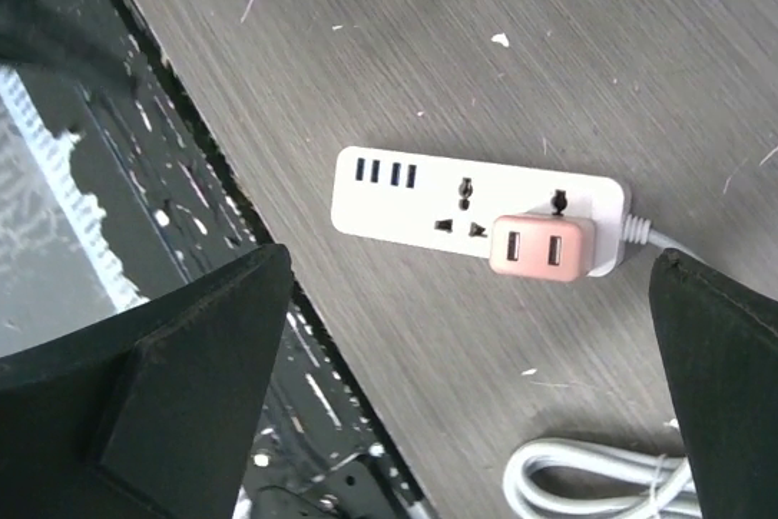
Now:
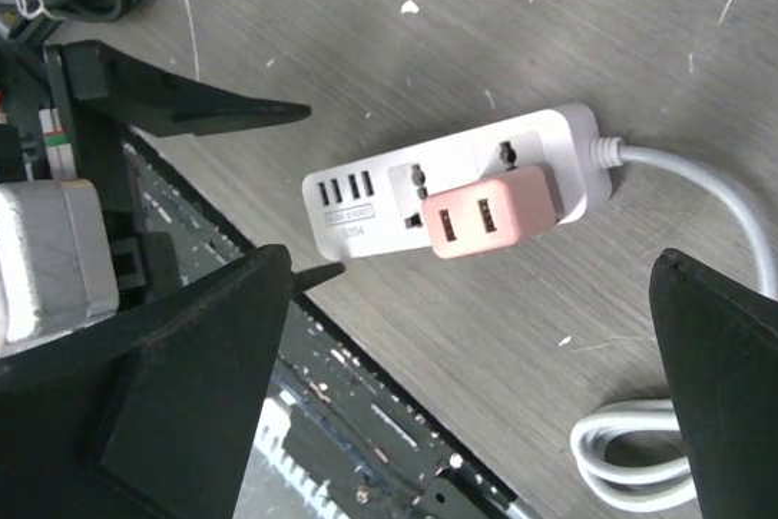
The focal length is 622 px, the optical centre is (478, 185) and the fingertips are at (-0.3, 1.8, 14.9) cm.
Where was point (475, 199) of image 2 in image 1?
[549, 233]
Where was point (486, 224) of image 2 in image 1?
[550, 257]
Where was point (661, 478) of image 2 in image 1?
[578, 511]
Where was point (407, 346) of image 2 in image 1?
[370, 330]
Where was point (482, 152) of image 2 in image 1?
[536, 191]
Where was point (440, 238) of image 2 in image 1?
[500, 254]
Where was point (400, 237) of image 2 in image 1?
[420, 234]
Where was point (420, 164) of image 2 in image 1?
[472, 179]
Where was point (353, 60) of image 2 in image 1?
[424, 60]
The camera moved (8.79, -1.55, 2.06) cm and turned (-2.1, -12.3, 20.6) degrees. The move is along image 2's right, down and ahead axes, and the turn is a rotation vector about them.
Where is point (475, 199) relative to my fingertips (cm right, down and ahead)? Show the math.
Match in image 1: (549, 233)
Lens distortion: small
Without the rotation = (549, 233) rotated by (2.1, 12.3, -20.6) degrees = (696, 158)
Disparity in x = 696 - 475 = 221 px
Pixels from centre = 696 - 478 = 218 px
Depth = (focal length · move right - pixels from centre · move ahead) / disparity = (622 · 8.79 - 218 · 2.06) / 221 = (5467.38 - 449.08) / 221 = 5018.3 / 221 = 22.7 cm
Right of the camera = (x - centre x) · depth / focal length = (475 - 478) · 22.7 / 622 = -0.1 cm
Down from the camera = (y - centre y) · depth / focal length = (199 - 185) · 22.7 / 622 = 0.5 cm
From the fingertips = (right, down, depth) - fingertips = (-0.1, 0.5, 22.7) - (-0.3, 1.8, 14.9) = (0.2, -1.3, 7.8) cm
Between the fingers? no
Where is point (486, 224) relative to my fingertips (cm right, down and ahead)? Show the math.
Match in image 1: (550, 257)
Lens distortion: small
Without the rotation = (550, 257) rotated by (2.1, 12.3, -20.6) degrees = (706, 182)
Disparity in x = 706 - 486 = 220 px
Pixels from centre = 706 - 478 = 228 px
Depth = (focal length · move right - pixels from centre · move ahead) / disparity = (622 · 8.79 - 228 · 2.06) / 220 = (5467.38 - 469.68) / 220 = 4997.7 / 220 = 22.7 cm
Right of the camera = (x - centre x) · depth / focal length = (486 - 478) · 22.7 / 622 = 0.3 cm
Down from the camera = (y - centre y) · depth / focal length = (224 - 185) · 22.7 / 622 = 1.4 cm
From the fingertips = (right, down, depth) - fingertips = (0.3, 1.4, 22.7) - (-0.3, 1.8, 14.9) = (0.6, -0.4, 7.8) cm
Between the fingers? no
